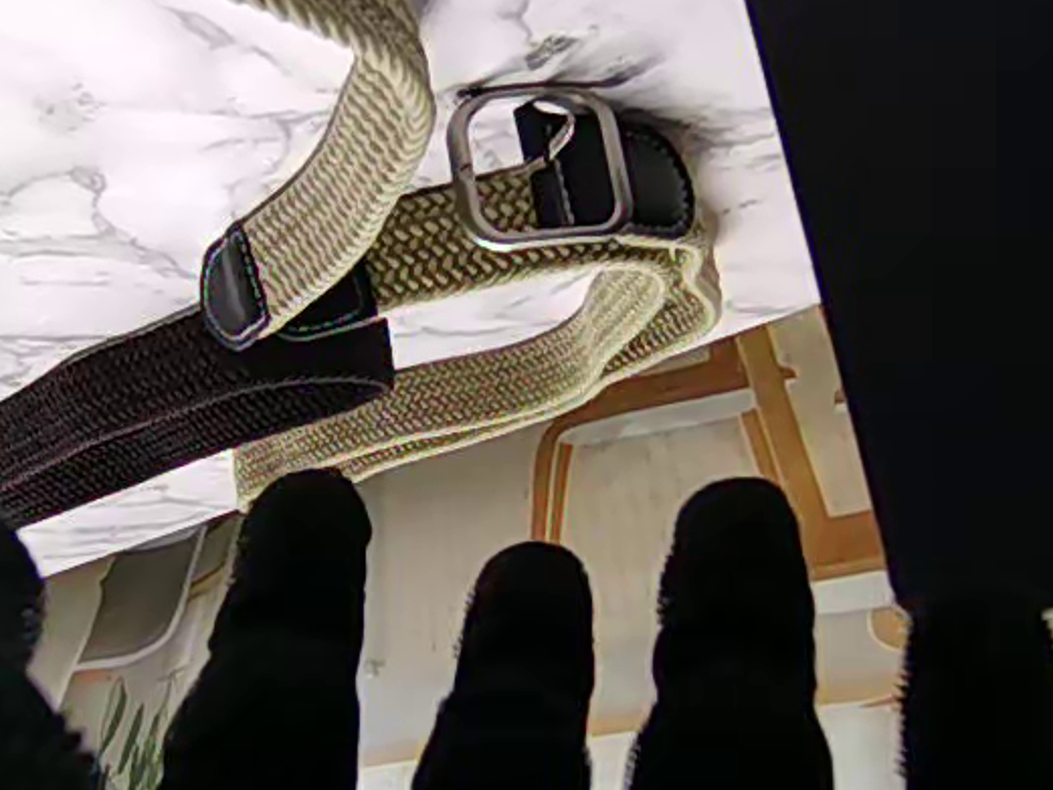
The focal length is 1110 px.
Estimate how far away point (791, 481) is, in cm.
60.1
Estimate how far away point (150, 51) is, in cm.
23.6
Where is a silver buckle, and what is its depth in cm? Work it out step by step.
Position in the image: (564, 97)
Edges: (528, 85), (549, 246)
Apparent span = √((549 - 528)² + (246 - 85)²) = 162 px
Physical span ≈ 4.1 cm
Depth = focal length · physical span / apparent span = 1110 · 4.1 / 162 = 28.1 cm
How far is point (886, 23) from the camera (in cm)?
19.3
